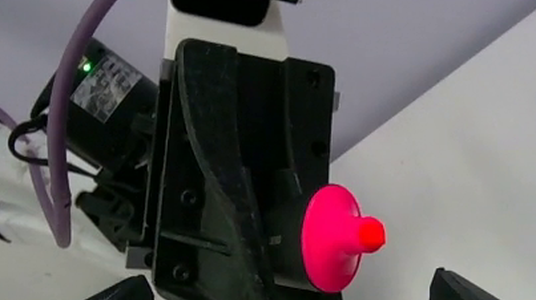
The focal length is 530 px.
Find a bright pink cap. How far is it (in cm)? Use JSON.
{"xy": [337, 234], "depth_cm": 12.1}
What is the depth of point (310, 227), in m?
0.13
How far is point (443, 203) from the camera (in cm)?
51.4
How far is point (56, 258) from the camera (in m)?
0.83
